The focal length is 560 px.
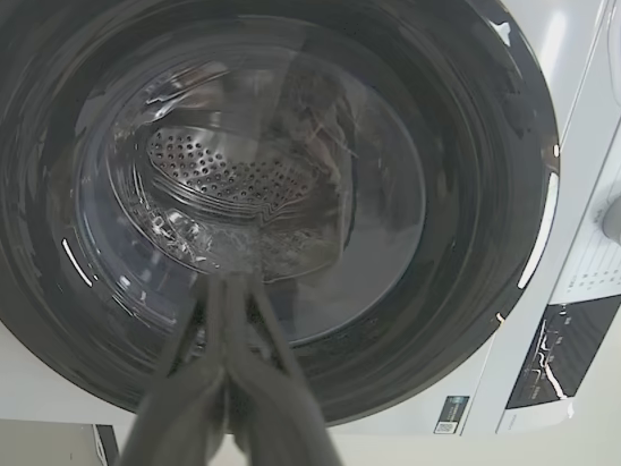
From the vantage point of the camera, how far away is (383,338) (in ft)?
1.700

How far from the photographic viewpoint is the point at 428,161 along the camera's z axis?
444 millimetres

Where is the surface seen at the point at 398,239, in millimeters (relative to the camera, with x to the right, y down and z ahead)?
(74, 5, 493)

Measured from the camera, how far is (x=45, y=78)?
1.242 ft

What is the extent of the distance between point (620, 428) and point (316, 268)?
0.882m

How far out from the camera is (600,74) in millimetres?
397

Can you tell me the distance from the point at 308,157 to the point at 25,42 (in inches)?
9.55

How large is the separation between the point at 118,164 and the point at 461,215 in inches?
11.25

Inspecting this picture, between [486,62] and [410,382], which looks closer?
[486,62]

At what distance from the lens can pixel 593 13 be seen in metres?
0.371

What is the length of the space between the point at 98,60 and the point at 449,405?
474mm

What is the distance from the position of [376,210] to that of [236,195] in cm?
12.5

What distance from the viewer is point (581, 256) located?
0.483m

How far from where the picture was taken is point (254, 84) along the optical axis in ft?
1.415

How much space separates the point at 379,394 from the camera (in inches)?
20.92

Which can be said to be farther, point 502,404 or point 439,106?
point 502,404

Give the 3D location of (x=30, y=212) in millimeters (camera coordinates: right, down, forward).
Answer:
(-236, -17, 436)

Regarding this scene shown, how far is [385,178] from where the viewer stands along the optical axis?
47.0cm

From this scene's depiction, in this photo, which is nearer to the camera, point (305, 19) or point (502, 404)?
point (305, 19)

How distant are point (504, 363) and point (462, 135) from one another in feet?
0.830

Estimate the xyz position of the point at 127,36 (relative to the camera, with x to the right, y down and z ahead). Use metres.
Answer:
(-0.131, -0.142, 0.375)

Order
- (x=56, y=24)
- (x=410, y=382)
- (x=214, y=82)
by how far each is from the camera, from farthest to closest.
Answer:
(x=410, y=382)
(x=214, y=82)
(x=56, y=24)

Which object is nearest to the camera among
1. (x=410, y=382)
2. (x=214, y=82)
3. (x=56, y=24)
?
(x=56, y=24)
